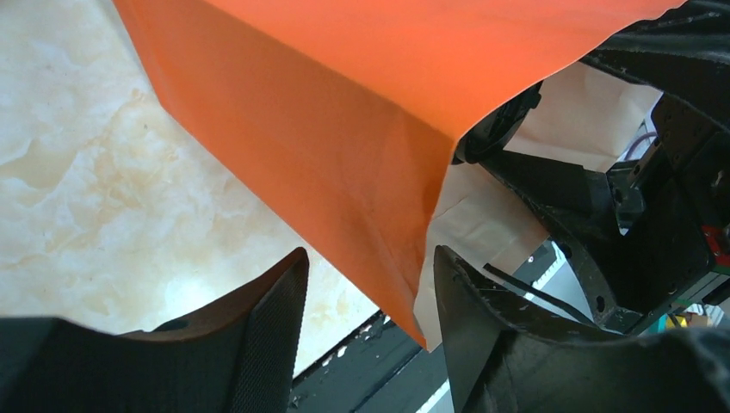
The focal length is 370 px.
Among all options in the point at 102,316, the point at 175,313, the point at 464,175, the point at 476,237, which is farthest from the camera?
the point at 175,313

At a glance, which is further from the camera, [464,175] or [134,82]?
[134,82]

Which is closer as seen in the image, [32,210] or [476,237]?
[476,237]

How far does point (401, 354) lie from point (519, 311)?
0.338m

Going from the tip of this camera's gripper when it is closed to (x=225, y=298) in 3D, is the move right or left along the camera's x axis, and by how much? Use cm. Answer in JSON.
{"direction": "left", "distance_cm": 3.6}

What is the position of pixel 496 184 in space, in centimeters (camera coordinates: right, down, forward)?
(7.9, -1.4, 23.4)

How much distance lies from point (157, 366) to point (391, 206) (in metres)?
0.079

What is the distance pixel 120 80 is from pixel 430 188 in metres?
0.279

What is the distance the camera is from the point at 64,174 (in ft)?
0.829

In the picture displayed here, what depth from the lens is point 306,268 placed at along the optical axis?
0.460 feet

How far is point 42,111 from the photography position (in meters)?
0.248

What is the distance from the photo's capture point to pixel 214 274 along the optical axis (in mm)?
302

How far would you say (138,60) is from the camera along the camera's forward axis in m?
0.278

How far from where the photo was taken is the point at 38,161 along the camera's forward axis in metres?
0.246

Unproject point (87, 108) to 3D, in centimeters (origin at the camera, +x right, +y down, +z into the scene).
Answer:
(-20.1, -6.9, 26.1)

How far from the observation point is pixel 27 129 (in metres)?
0.243

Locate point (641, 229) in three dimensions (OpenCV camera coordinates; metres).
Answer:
(0.130, 0.011, 0.177)

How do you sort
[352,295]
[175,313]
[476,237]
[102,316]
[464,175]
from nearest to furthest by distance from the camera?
1. [476,237]
2. [464,175]
3. [102,316]
4. [175,313]
5. [352,295]

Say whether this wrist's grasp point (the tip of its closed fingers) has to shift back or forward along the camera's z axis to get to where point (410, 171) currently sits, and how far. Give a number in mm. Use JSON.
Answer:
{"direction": "back", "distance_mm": 47}

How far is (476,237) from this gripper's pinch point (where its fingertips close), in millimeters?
88

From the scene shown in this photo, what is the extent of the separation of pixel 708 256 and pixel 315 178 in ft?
0.492

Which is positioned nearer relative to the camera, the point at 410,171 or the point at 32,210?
the point at 410,171

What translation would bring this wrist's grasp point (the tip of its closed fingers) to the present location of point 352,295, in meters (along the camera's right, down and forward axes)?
(-0.018, 0.069, 0.221)

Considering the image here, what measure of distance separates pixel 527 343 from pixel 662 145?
0.564ft

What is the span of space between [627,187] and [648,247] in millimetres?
51

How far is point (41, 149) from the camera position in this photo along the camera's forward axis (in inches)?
9.71

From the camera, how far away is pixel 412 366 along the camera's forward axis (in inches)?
15.65
